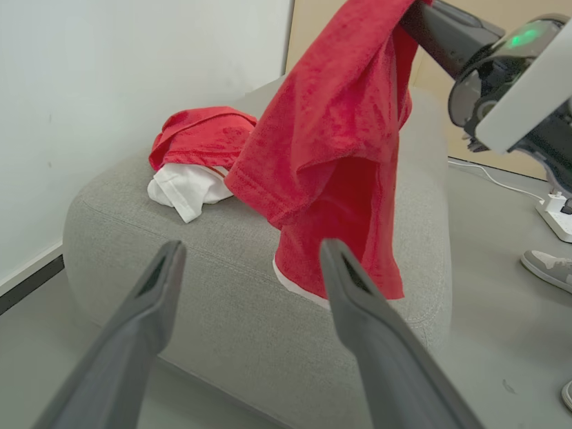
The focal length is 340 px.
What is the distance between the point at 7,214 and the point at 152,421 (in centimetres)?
46.5

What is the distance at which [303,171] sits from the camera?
0.216m

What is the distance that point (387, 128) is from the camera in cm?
20.5

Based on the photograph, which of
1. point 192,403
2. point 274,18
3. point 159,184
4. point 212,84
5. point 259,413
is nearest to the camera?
point 159,184

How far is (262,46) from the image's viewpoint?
4.319 feet

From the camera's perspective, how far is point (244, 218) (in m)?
0.434

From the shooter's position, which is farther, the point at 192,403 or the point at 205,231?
the point at 192,403

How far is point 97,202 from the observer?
451 mm

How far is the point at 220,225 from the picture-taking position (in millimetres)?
425

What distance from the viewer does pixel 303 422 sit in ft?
1.456

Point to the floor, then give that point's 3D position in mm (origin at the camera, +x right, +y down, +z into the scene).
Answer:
(493, 346), at (465, 298, 790)

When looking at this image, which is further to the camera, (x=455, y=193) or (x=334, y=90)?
(x=455, y=193)

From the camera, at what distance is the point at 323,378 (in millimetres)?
389

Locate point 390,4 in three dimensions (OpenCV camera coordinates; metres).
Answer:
(0.058, -0.118, 0.196)

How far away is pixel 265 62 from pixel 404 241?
3.813ft

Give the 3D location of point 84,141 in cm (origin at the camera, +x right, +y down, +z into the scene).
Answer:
(-44.0, -16.1, 69.2)

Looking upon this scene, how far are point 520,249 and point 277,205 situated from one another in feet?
3.799

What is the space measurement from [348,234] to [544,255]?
1.063 metres
